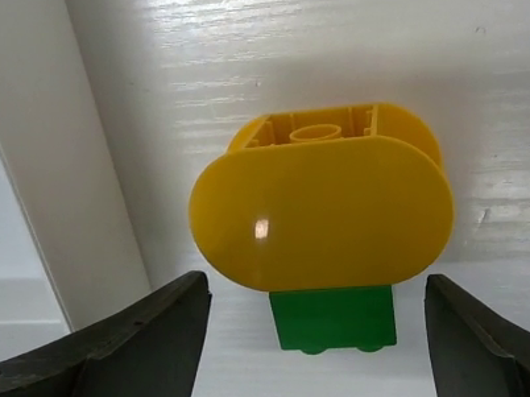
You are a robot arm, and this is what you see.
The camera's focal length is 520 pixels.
Treated as a south-up map, would the green lego near [334, 318] lie to the south of the yellow lego near [321, 213]?
No.
Is the statement that the yellow lego near [321, 213] outsizes the green lego near [334, 318] in real life untrue?
No.
